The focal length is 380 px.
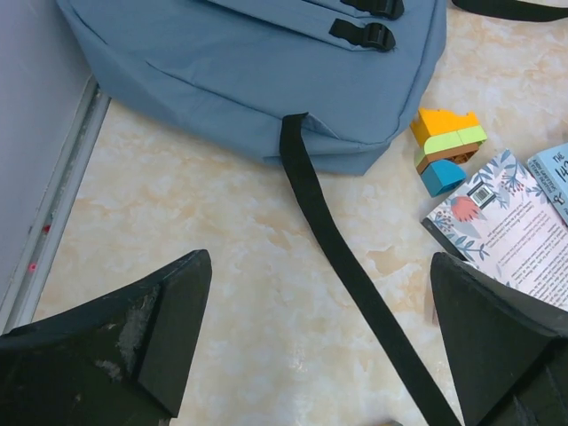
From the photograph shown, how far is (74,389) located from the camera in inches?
2.85

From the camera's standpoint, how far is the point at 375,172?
1.391 ft

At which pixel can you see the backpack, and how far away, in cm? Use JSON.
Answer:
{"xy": [246, 63], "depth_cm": 39.8}

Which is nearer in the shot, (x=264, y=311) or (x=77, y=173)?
(x=264, y=311)

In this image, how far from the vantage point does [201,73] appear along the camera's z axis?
39.3cm

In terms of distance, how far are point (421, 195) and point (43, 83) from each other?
42.2cm

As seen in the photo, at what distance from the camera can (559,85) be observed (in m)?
0.48

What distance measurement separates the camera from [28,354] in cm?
6.1

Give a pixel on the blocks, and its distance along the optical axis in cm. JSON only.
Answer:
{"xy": [447, 145], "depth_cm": 40.2}

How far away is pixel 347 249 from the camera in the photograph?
0.39m

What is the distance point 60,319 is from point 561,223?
0.45 meters

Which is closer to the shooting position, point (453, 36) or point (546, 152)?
point (546, 152)

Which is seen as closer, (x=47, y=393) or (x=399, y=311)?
(x=47, y=393)

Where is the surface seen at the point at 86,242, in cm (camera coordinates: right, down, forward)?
(-19.1, 2.9, 39.0)

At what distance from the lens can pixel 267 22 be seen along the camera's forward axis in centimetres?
42.3

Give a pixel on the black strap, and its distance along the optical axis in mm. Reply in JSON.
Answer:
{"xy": [344, 266], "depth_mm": 382}

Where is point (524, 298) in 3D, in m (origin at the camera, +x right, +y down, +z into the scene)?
(0.061, 0.022, 0.091)

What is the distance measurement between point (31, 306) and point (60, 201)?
10.4 cm

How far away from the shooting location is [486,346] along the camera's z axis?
0.09 meters

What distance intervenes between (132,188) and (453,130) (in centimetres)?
35.0
